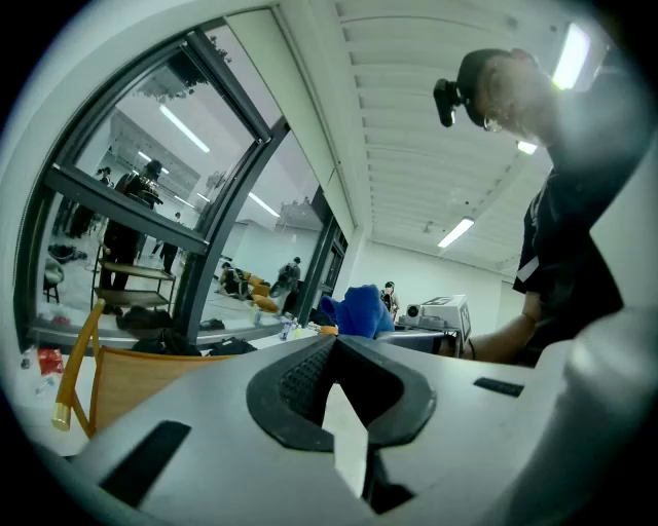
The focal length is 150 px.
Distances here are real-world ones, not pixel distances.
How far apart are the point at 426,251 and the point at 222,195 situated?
414.6 cm

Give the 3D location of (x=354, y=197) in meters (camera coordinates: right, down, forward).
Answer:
(0.362, -1.066, 2.481)

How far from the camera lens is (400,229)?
3.327 meters

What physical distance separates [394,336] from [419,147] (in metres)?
2.184

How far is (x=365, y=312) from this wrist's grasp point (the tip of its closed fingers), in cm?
3.3

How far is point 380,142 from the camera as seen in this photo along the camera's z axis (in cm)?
161.0

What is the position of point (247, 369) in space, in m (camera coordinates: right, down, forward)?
(-0.038, 0.049, 0.056)

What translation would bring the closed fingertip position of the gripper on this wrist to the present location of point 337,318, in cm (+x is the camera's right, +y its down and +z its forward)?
(-0.3, 0.4, 3.8)

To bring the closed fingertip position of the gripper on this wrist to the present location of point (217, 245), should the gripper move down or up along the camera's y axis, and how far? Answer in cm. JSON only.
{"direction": "up", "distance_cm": 14.6}

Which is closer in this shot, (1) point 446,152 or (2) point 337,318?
(2) point 337,318

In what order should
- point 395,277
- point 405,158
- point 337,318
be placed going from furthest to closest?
point 395,277 > point 405,158 > point 337,318

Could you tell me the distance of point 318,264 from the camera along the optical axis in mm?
2386

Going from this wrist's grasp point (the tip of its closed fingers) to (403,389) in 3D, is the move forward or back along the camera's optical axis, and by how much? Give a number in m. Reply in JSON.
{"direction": "back", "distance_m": 0.063}

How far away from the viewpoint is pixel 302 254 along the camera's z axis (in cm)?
218.1

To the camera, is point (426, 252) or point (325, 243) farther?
point (426, 252)

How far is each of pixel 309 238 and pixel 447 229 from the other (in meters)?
2.665

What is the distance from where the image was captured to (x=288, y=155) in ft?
4.322

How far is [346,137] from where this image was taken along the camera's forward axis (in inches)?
56.86

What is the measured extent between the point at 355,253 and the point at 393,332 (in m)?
3.141

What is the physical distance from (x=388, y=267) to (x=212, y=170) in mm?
3702

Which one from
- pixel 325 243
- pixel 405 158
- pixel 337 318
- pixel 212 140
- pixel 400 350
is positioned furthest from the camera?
pixel 325 243

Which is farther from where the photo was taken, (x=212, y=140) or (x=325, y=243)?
(x=325, y=243)

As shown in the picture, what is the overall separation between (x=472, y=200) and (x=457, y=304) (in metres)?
2.705

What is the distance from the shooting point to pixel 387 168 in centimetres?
197.3

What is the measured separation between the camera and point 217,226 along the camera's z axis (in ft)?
2.495

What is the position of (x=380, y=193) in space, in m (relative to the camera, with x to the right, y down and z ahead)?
(0.839, -1.176, 2.509)

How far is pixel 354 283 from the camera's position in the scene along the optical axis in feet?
11.554
